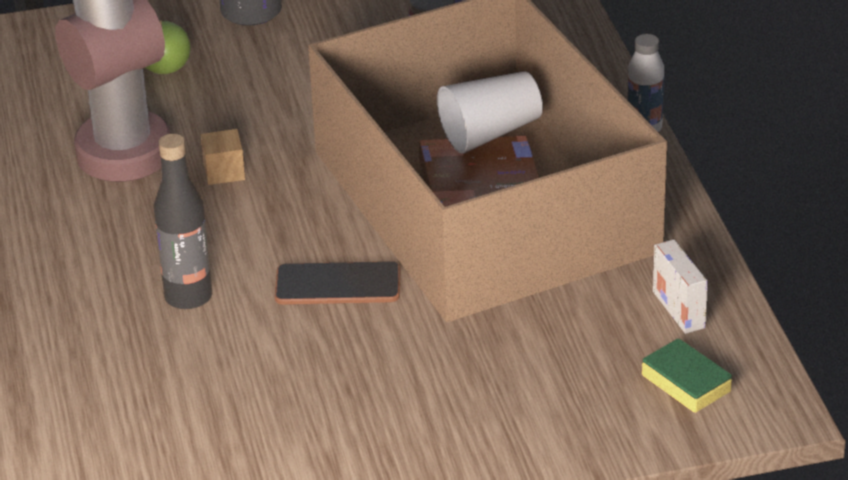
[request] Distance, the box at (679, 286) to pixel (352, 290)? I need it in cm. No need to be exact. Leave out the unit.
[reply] 40
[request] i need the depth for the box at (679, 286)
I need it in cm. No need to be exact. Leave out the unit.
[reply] 303
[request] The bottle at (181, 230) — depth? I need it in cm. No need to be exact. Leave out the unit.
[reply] 304
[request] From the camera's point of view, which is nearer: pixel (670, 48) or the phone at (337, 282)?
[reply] phone at (337, 282)
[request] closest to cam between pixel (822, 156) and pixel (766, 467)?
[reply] pixel (766, 467)
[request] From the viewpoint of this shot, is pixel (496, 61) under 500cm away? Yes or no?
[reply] yes
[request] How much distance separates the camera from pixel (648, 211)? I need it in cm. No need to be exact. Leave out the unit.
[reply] 313
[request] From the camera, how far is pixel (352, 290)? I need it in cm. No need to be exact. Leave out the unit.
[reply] 312
